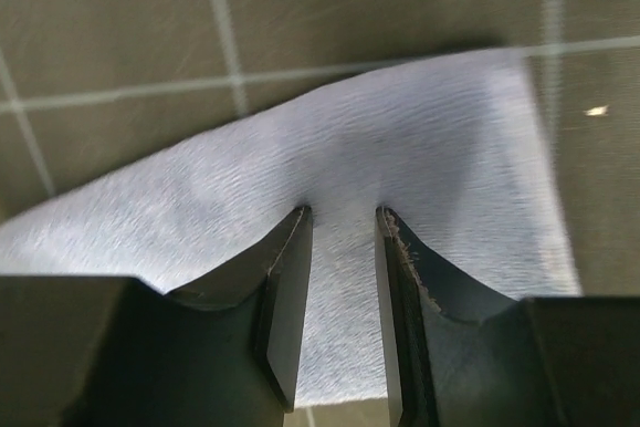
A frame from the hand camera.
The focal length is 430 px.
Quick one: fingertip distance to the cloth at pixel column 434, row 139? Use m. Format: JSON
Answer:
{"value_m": 0.042}
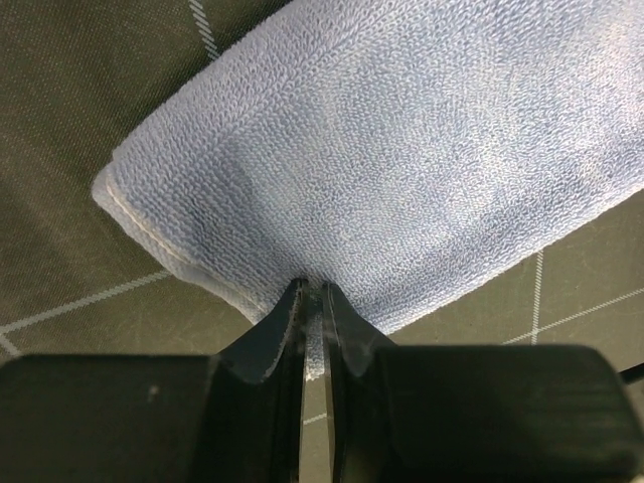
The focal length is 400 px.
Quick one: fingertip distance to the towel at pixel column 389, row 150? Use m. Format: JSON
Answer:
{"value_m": 0.059}
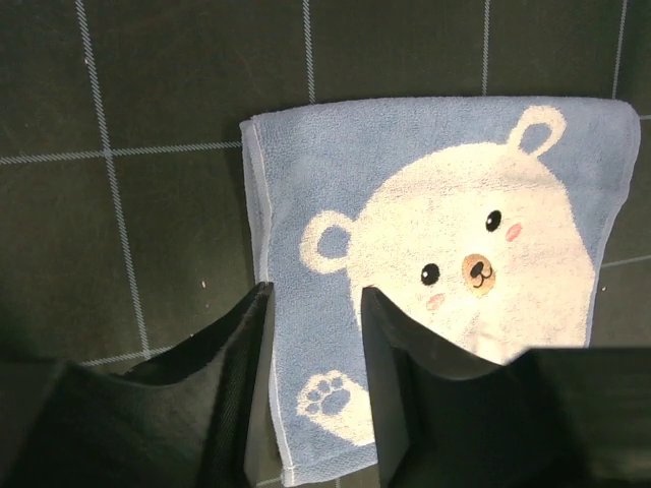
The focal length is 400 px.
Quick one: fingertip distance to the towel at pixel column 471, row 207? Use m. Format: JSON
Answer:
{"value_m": 0.143}
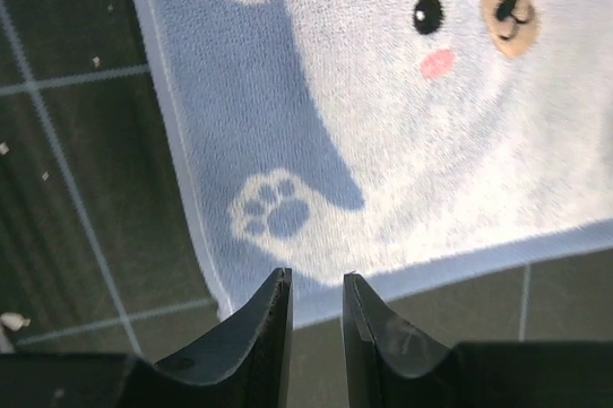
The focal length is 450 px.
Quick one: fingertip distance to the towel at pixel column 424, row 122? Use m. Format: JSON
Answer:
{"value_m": 0.091}
